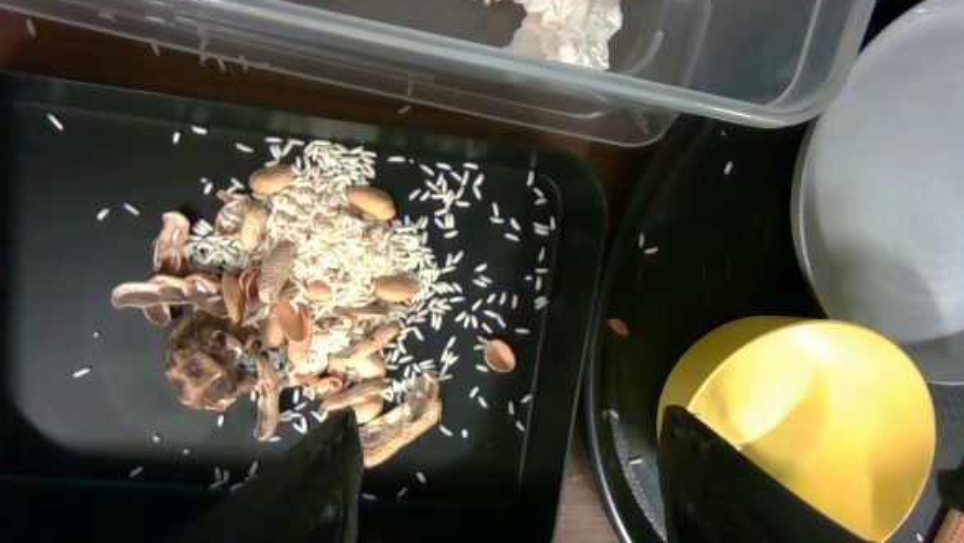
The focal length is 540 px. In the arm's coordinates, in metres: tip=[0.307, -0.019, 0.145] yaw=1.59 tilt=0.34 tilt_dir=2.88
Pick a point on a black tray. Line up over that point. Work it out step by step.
Black tray: at (73, 425)
Spot straight below the gripper: (479, 279)
Error right in the picture ≈ -0.180 m
Error up in the picture ≈ -0.064 m
Picture right, in the arm's axes = (cos(yaw), sin(yaw)) = (cos(1.59), sin(1.59)) = (-0.019, 1.000)
Picture up, in the arm's axes = (-sin(yaw), cos(yaw)) = (-1.000, -0.019)
Move = error right × picture right + error up × picture up = -0.180 × (-0.019, 1.000) + (-0.064) × (-1.000, -0.019) = (0.067, -0.179) m
New position = tip + move = (0.307, -0.019) + (0.067, -0.179) = (0.374, -0.198) m
Length of the move = √(0.067² + (-0.179)²) = 0.191 m
Already lined up (within 0.02 m)? 0.191 ≥ 0.02, so no
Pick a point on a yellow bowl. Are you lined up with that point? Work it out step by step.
Yellow bowl: at (806, 389)
Spot straight below the gripper: (479, 279)
Error right in the picture ≈ 0.166 m
Error up in the picture ≈ -0.058 m
Picture right, in the arm's axes = (cos(yaw), sin(yaw)) = (cos(1.59), sin(1.59)) = (-0.019, 1.000)
Picture up, in the arm's axes = (-sin(yaw), cos(yaw)) = (-1.000, -0.019)
Move = error right × picture right + error up × picture up = 0.166 × (-0.019, 1.000) + (-0.058) × (-1.000, -0.019) = (0.055, 0.167) m
New position = tip + move = (0.307, -0.019) + (0.055, 0.167) = (0.362, 0.148) m
Length of the move = √(0.055² + 0.167²) = 0.176 m
Lined up (within 0.02 m)? 0.176 ≥ 0.02, so no
